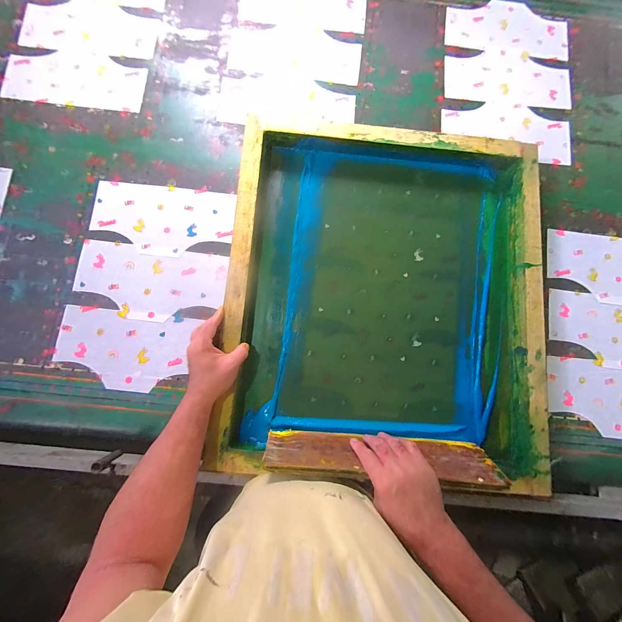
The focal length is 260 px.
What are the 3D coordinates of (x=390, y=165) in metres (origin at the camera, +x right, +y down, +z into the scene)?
(0.179, -0.328, 0.598)

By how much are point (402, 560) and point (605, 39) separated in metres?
1.247

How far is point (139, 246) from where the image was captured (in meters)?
0.569

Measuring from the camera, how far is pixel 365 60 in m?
0.648

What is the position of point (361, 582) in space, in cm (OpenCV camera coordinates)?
(4.9, 26.5, 25.7)

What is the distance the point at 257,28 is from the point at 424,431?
1.019 meters

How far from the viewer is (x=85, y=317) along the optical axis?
0.546m

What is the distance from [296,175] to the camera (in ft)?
1.959

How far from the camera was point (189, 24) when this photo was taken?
0.658m

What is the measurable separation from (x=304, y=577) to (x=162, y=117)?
870 mm

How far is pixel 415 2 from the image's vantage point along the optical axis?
68.3 centimetres

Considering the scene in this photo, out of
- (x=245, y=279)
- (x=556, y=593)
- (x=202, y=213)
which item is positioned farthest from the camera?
(x=556, y=593)

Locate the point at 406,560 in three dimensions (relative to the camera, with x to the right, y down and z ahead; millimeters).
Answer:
(106, 278, 294)

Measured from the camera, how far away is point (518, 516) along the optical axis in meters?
1.542

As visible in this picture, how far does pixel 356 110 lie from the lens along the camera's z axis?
0.628 metres

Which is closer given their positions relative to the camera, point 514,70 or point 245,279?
point 245,279

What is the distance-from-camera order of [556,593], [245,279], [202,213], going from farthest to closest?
[556,593], [202,213], [245,279]

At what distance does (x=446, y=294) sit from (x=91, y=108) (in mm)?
920

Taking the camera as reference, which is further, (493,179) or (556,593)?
(556,593)

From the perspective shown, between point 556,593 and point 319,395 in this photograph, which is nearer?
point 319,395

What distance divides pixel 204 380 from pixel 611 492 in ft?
2.757

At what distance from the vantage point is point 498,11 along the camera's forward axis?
69.0cm

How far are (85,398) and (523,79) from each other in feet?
4.050
